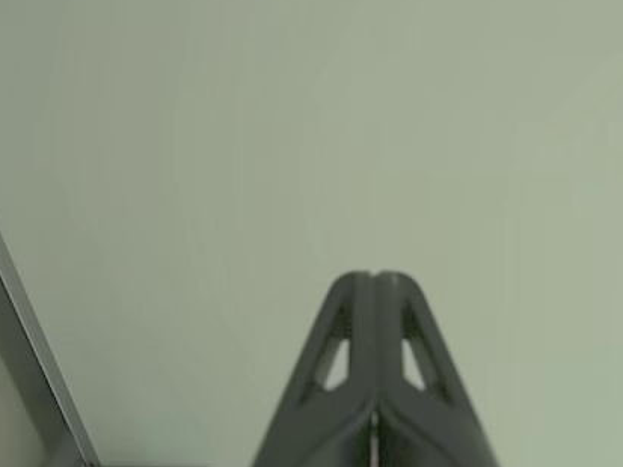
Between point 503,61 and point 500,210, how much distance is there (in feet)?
0.446

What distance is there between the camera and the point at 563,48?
1.797 feet

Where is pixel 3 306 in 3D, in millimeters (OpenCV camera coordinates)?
(-352, 84, 863)

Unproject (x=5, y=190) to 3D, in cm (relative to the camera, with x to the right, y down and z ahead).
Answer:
(-28.1, -4.0, 69.7)

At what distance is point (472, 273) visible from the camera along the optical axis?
678mm

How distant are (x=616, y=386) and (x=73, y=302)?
56.2cm

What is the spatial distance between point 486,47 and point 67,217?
0.410 meters

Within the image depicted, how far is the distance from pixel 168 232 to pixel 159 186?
0.165 feet

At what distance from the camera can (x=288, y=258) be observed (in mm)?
697

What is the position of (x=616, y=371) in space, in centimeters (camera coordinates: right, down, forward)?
(30.9, 13.9, 72.1)

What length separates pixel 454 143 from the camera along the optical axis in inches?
23.93

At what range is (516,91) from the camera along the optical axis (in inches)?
22.57

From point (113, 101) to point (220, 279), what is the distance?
197mm

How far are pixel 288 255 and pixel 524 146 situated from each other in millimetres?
237

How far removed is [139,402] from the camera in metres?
0.837

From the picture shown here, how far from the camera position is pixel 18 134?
661 mm

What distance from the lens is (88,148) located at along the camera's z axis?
65.9 centimetres

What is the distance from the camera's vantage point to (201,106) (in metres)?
0.623
